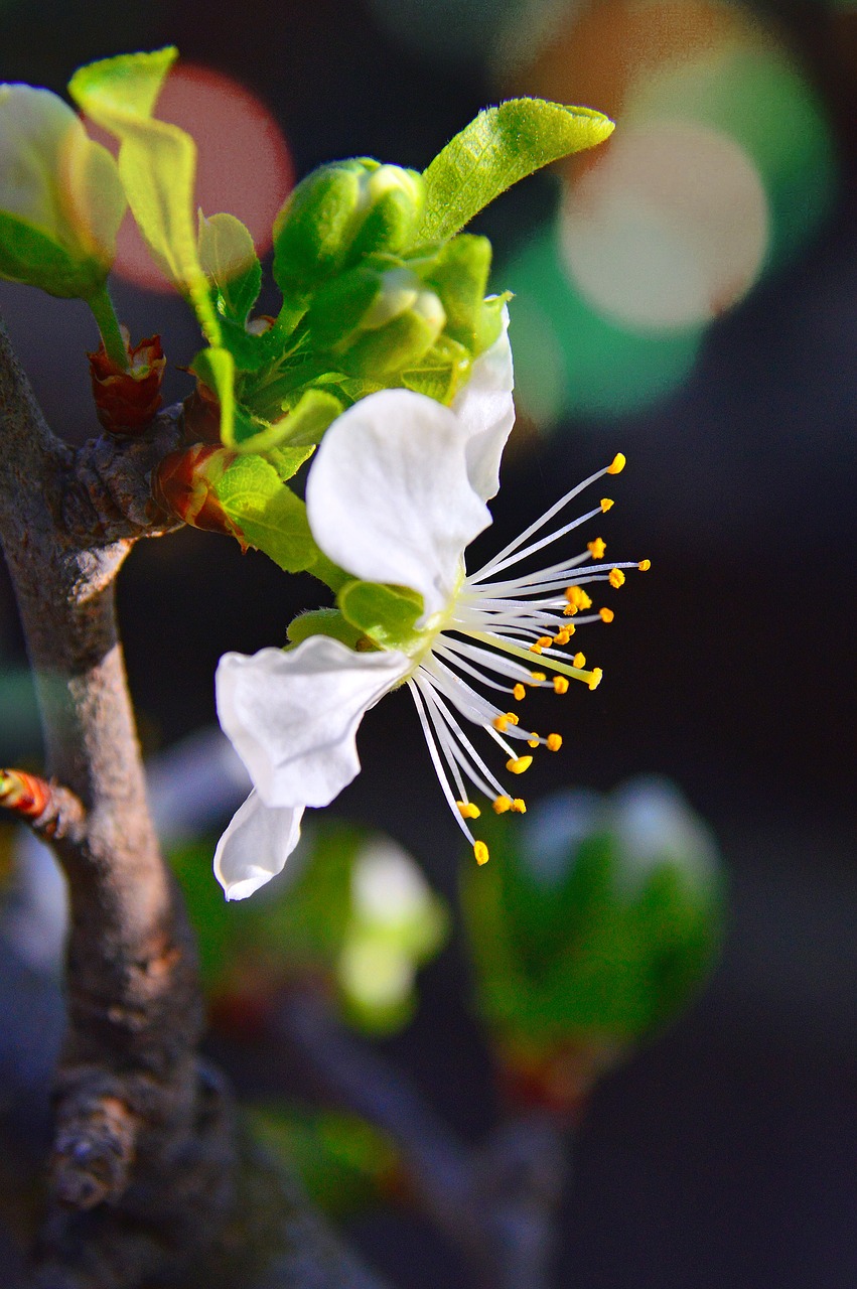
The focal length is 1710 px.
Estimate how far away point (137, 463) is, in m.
0.06
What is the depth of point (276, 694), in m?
0.06
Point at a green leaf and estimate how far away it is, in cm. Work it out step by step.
Location: (151, 165)
Edges: (115, 59), (212, 343)
Apparent span = sqrt((212 - 115)^2 + (343 - 59)^2) = 300 px
True span: about 1.0 cm
Depth = focal length * true span / apparent span = 1710 * 1.0 / 300 = 5.7 cm
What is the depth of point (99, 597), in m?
0.07
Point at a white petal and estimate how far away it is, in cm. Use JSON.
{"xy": [397, 495], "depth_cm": 6.2}
